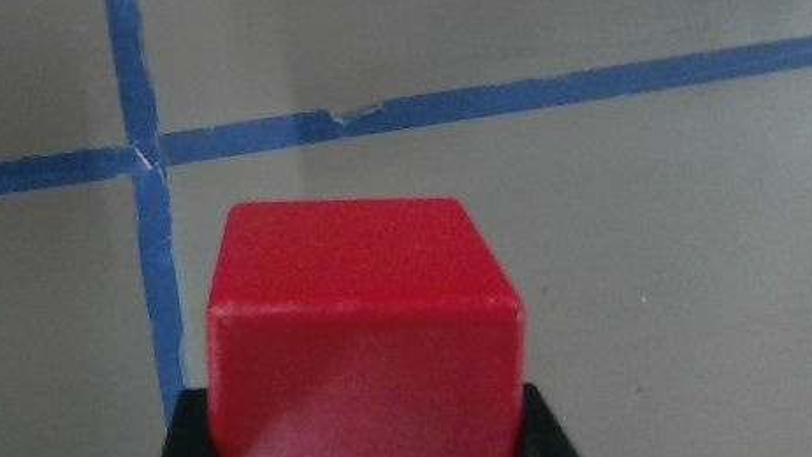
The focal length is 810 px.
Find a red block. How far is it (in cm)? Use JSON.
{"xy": [366, 315], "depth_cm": 13.6}
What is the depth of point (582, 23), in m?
0.217
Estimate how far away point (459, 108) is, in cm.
21.7
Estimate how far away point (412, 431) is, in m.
0.138
